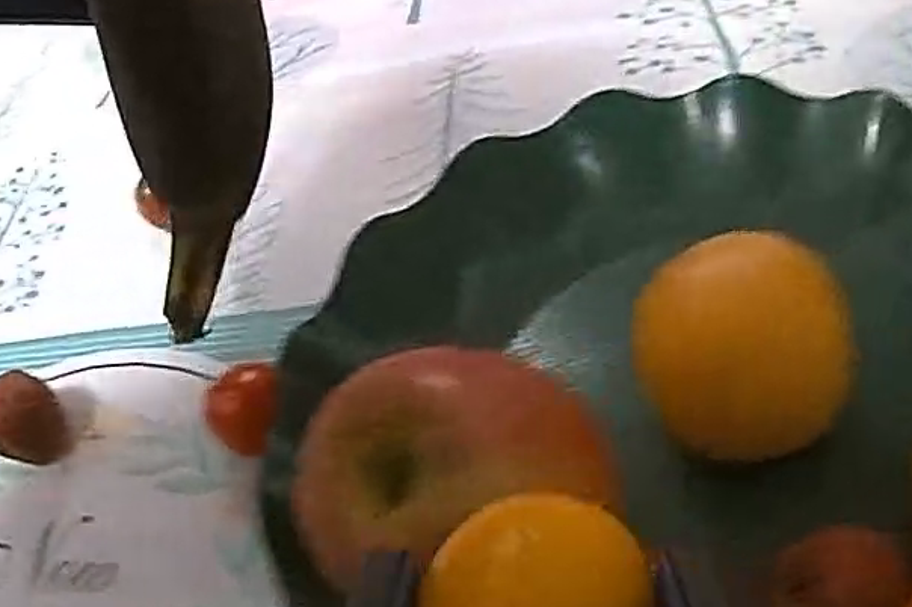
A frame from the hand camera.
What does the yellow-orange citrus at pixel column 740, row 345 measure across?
approx. 5.2 centimetres

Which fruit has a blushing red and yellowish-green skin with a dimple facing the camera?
An apple

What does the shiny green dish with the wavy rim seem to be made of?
Probably plastic

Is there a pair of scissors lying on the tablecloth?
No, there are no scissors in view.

